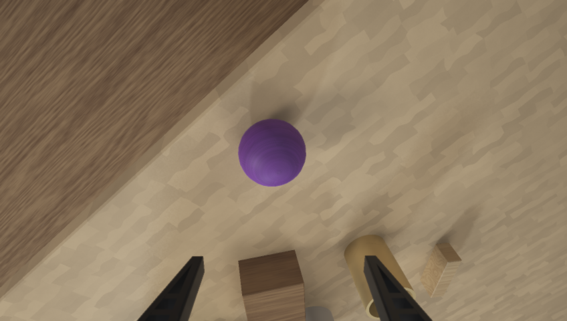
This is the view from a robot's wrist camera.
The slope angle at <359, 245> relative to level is 88 deg.
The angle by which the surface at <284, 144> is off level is 49 deg.
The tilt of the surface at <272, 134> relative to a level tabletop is 64 deg.
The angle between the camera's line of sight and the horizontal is 53 deg.
